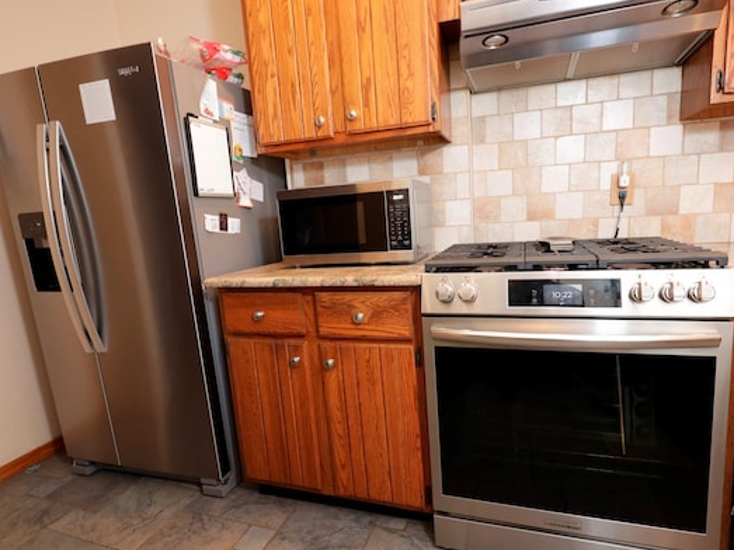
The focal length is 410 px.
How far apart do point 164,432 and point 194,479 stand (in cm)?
26

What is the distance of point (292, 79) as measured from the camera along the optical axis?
5.46 feet

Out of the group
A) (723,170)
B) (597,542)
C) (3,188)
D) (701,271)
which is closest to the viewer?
(701,271)

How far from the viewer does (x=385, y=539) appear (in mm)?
1443

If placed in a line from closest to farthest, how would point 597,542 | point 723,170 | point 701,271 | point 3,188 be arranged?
point 701,271 → point 597,542 → point 723,170 → point 3,188

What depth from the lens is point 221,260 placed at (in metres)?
1.72

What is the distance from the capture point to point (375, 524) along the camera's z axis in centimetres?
152

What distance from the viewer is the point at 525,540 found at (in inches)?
49.3

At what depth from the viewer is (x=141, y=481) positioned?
1.94 meters

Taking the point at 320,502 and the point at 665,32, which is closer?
the point at 665,32

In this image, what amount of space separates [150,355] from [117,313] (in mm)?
220

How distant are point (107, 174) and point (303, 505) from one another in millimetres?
1501

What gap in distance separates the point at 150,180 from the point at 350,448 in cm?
122

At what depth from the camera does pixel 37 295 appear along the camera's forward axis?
6.24 feet

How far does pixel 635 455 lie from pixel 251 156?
183cm

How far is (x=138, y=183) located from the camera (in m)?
1.60

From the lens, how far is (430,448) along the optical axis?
134 cm

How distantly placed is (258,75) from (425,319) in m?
1.22

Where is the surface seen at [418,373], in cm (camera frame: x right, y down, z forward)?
(17, 32, 134)

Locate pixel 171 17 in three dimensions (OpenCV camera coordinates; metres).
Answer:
(-1.10, -1.47, 2.42)

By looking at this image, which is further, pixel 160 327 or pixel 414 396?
pixel 160 327

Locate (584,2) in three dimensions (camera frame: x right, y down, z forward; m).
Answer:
(0.62, -0.78, 1.13)

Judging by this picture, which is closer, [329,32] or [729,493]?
[729,493]
